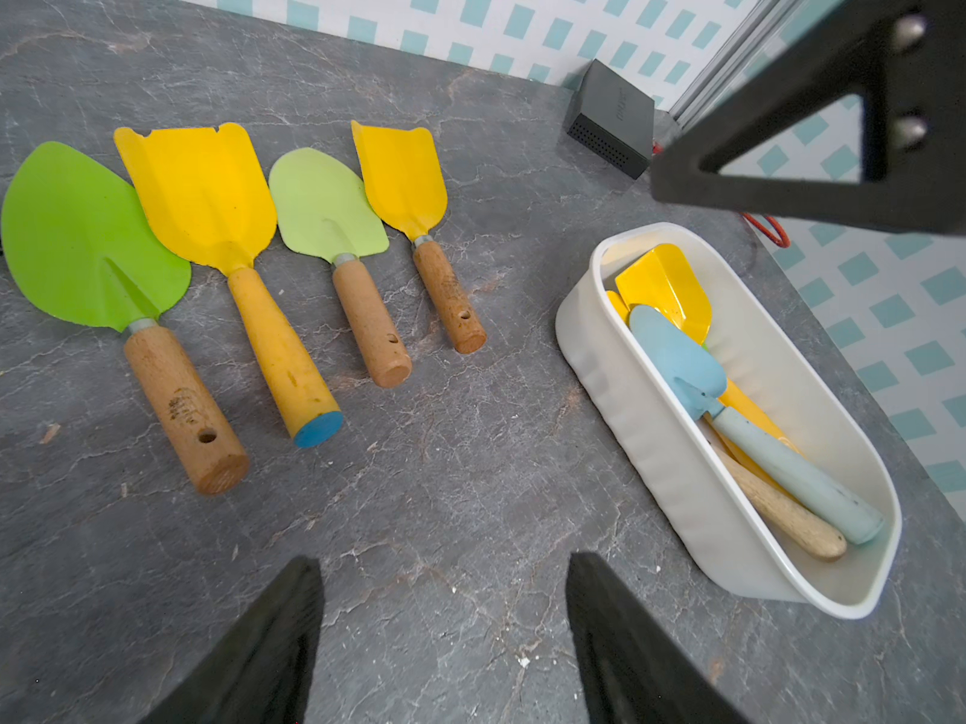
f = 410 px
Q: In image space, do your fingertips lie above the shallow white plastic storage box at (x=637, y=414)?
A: no
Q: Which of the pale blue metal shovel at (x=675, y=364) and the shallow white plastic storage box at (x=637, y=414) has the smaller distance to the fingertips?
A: the shallow white plastic storage box
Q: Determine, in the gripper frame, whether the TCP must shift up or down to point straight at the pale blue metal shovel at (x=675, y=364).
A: down
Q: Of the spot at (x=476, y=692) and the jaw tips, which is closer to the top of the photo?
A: the jaw tips
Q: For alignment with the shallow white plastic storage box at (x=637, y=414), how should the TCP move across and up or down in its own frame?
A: 5.0 inches right and 2.5 inches down
